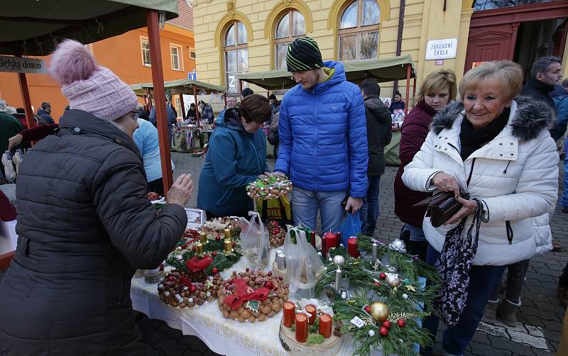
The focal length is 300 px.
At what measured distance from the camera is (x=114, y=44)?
57.4ft

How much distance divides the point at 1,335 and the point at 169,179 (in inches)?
63.1

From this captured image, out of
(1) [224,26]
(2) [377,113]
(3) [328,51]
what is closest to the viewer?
(2) [377,113]

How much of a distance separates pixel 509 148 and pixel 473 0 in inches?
361

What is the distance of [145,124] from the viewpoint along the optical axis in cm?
319

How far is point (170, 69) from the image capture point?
22000 mm

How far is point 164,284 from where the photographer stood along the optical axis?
5.15 feet

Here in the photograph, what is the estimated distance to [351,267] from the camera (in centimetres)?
154

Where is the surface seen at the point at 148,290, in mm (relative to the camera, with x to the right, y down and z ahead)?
(-739, 611, 1604)

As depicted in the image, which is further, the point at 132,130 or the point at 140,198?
the point at 132,130

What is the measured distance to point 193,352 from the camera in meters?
2.23

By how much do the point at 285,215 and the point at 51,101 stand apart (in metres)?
18.7

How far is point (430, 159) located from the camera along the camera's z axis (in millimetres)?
1743

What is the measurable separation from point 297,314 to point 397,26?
10094 mm

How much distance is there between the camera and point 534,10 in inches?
303

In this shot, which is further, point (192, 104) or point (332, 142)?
point (192, 104)

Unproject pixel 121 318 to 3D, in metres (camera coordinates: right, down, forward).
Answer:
(-0.66, 0.57, 1.20)

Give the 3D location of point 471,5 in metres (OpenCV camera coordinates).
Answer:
(5.12, -4.73, 8.09)

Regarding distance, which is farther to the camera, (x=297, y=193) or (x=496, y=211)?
(x=297, y=193)

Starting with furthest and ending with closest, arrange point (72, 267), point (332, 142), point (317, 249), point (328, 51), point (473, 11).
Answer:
point (328, 51) > point (473, 11) > point (332, 142) > point (317, 249) > point (72, 267)

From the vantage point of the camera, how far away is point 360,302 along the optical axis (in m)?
1.31

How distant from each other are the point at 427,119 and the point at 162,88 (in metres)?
2.09

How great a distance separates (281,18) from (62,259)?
475 inches
